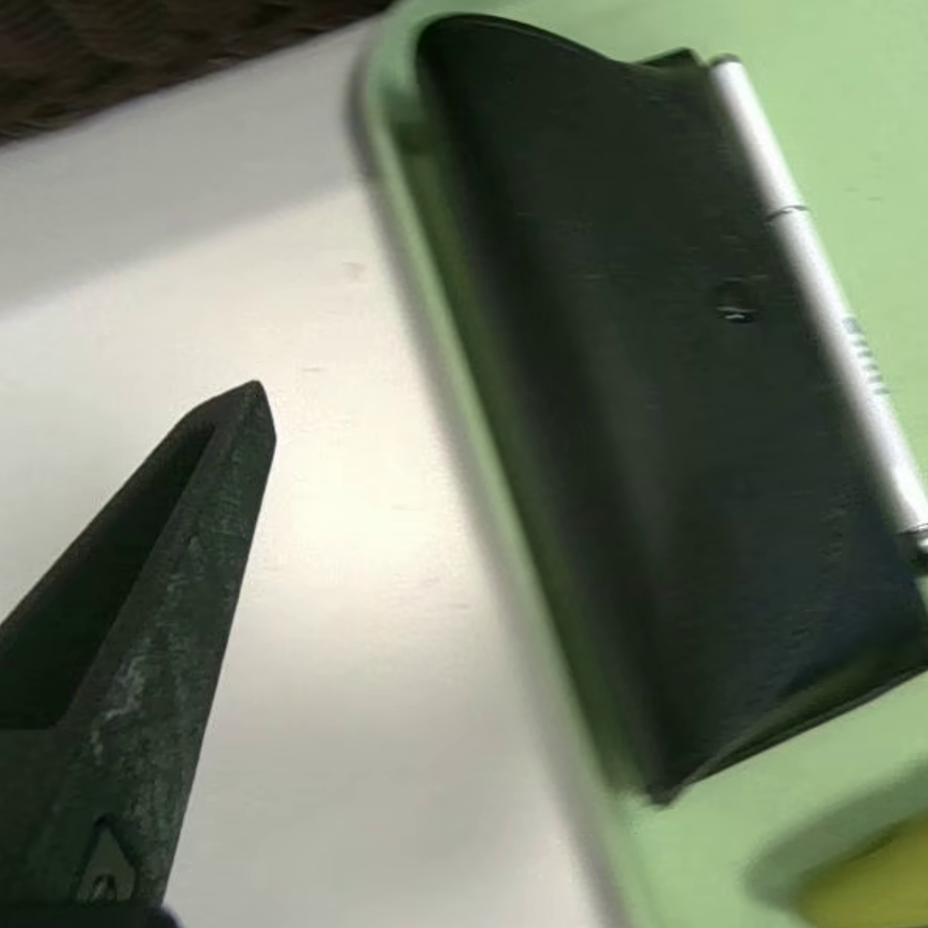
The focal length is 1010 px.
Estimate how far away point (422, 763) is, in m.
0.22
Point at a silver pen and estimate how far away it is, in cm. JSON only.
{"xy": [833, 322], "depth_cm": 23.0}
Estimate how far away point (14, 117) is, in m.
0.26
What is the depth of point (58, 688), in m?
0.08
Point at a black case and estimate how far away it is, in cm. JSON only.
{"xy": [661, 400], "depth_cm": 20.1}
